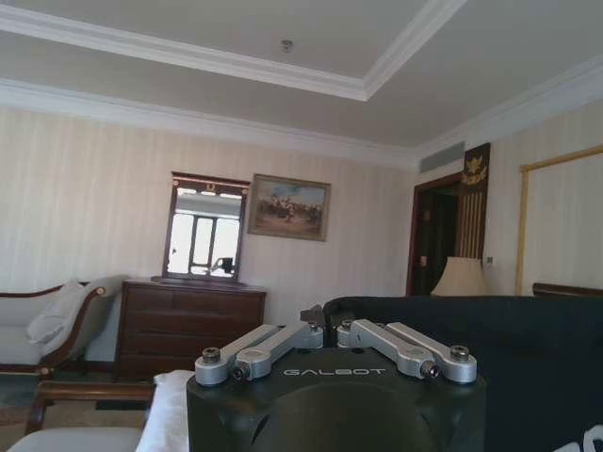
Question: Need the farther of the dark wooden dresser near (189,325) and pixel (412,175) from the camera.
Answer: That's pixel (412,175).

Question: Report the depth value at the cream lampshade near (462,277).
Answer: It's roughly 2.64 meters from the lens.

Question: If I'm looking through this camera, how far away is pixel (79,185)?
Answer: It's 3.36 meters away.

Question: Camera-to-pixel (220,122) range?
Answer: Pixel (220,122) sits about 3.65 meters away.

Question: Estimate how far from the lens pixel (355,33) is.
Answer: Somewhere near 2.31 meters.

